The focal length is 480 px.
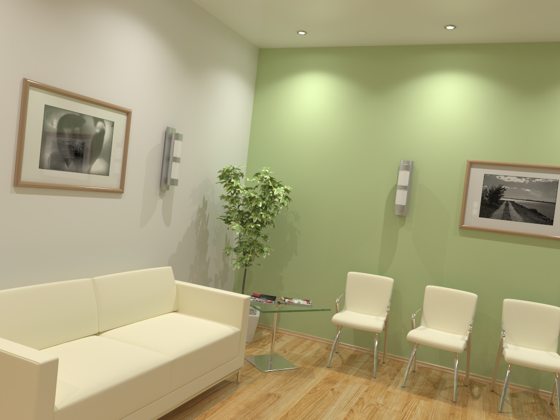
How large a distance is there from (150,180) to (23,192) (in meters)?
1.28

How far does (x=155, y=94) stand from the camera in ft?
14.0

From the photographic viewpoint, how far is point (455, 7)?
409 cm

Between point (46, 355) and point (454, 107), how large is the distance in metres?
4.30

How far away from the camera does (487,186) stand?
4.83 meters

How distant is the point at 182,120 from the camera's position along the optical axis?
184 inches

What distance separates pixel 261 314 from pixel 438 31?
11.9 feet

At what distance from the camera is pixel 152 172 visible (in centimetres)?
436

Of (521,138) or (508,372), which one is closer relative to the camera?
(508,372)

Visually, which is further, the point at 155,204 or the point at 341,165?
the point at 341,165

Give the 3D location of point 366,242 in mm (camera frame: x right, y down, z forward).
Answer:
(945, 357, 5319)

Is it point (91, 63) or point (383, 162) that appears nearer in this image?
point (91, 63)

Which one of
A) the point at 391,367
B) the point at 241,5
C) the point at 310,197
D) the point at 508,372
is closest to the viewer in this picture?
the point at 508,372

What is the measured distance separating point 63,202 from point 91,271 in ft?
2.08

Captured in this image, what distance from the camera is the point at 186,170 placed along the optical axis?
483 centimetres

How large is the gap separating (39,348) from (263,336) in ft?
9.57

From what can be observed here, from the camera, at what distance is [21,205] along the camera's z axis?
3204 mm

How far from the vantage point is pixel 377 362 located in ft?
16.5

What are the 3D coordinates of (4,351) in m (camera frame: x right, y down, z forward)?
(-1.31, 0.67, 2.30)

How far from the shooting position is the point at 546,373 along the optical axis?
459cm

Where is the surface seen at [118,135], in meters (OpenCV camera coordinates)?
(-1.30, -0.60, 3.93)

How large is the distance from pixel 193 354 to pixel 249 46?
3716mm

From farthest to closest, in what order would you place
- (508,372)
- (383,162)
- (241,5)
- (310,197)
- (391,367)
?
(310,197), (383,162), (391,367), (241,5), (508,372)
